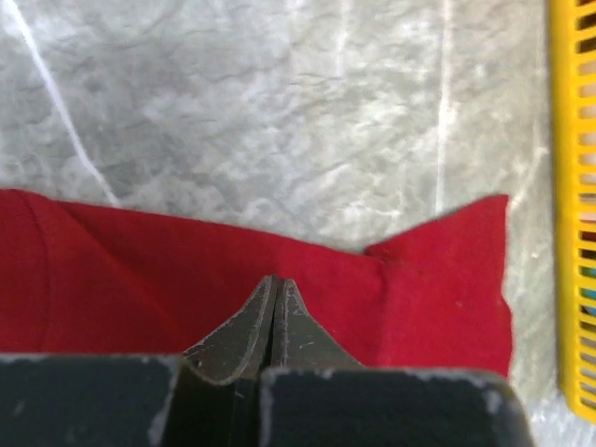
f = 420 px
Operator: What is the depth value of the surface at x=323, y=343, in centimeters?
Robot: 8.6 centimeters.
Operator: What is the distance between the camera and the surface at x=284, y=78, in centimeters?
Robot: 16.3 centimeters.
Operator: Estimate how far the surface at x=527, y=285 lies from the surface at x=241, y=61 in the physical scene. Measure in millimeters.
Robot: 270 millimeters.
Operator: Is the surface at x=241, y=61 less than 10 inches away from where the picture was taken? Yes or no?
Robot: Yes.
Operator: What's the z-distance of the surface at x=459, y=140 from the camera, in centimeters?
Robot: 24.0 centimeters.
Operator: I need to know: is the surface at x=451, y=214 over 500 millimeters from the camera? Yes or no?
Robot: No.
